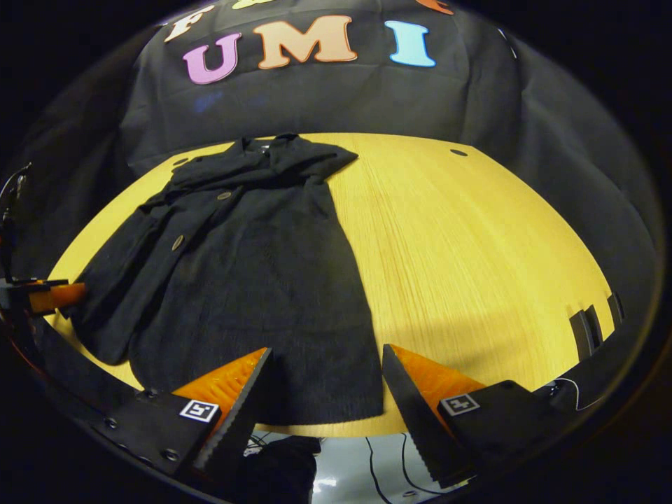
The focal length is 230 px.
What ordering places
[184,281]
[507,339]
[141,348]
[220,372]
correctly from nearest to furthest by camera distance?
1. [220,372]
2. [141,348]
3. [507,339]
4. [184,281]

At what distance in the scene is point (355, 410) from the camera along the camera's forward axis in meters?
0.12

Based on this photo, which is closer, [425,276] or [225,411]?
[225,411]

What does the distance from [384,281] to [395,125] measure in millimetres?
780

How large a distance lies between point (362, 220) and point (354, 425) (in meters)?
0.24

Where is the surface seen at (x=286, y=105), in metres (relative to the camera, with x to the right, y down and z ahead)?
(-0.170, -0.638, 0.692)

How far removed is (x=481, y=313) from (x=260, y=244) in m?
0.23

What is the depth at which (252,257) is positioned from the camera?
0.22m

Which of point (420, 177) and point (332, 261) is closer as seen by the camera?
point (332, 261)

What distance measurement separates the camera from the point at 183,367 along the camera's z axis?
0.13 meters

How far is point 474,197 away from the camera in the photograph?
0.34 m

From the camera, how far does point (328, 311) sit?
0.589 feet

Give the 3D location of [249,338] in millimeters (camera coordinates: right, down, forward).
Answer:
(-67, 75, 158)

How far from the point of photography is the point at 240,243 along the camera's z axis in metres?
0.23

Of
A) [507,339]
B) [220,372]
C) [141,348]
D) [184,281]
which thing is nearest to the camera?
[220,372]

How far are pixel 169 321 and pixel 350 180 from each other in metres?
0.34

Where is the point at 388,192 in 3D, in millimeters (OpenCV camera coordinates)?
(79, -103, 334)

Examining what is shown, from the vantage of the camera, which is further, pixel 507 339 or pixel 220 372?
pixel 507 339

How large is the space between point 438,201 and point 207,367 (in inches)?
14.33

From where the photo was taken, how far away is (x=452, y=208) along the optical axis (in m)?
0.30

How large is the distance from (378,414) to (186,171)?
1.636 feet

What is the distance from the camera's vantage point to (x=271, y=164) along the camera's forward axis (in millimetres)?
358

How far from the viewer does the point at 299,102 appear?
26.87 inches
